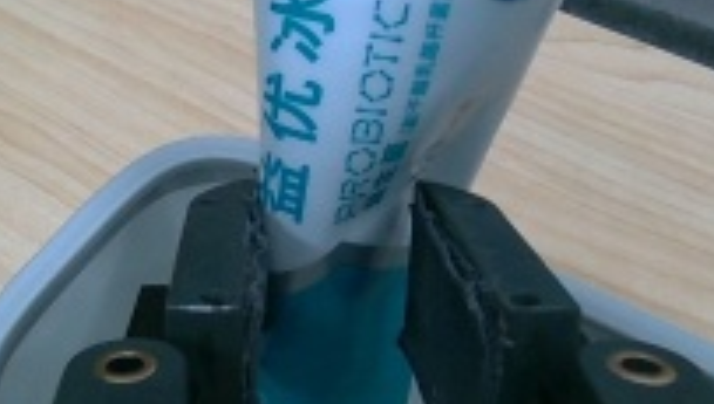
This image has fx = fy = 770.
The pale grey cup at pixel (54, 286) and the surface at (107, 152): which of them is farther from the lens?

The surface at (107, 152) lies farther out.

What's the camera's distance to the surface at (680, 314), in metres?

About 0.263 m from the camera.

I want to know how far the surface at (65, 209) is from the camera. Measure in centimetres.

26.7 cm or so.

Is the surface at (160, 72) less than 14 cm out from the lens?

No.

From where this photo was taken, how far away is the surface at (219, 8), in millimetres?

Maybe 335 mm.

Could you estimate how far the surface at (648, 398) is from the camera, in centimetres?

That's 6.7 cm.

